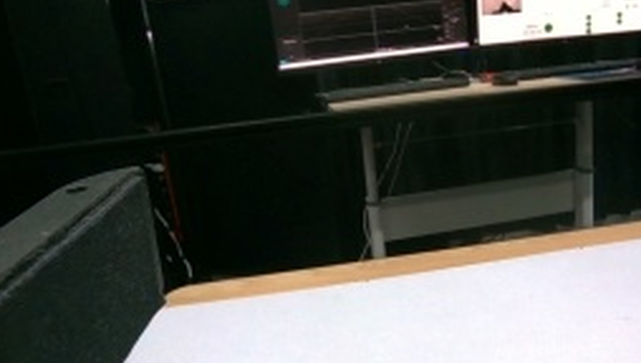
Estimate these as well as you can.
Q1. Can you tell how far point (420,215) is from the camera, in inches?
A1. 77.6 inches, roughly.

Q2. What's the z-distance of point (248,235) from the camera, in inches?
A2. Roughly 86.1 inches from the viewpoint.

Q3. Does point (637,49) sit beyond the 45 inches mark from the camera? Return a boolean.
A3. true

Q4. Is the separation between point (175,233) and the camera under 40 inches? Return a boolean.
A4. false

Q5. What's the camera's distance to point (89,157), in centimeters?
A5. Point (89,157) sits about 119.6 centimeters away.

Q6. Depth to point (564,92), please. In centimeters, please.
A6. Its depth is about 126.0 centimeters.

